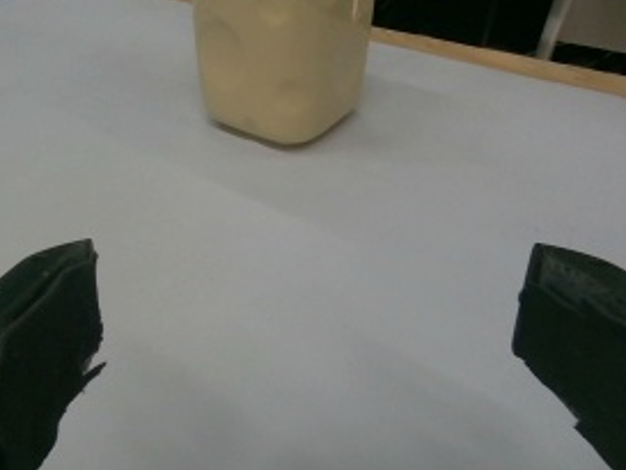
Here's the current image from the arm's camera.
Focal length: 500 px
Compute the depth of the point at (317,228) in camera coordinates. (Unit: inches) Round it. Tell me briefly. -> Along the camera's viewing axis, the point at (317,228) is 10 inches out.
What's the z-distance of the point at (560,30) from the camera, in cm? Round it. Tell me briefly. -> The point at (560,30) appears at a camera distance of 154 centimetres.
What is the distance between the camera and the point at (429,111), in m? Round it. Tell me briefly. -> The camera is separated from the point at (429,111) by 0.34 metres.
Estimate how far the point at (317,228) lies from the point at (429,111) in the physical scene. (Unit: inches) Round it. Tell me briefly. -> The 3D distance between the point at (429,111) and the point at (317,228) comes to 6 inches.
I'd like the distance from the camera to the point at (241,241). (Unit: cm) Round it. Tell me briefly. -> The depth of the point at (241,241) is 23 centimetres.
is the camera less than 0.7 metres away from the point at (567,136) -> yes
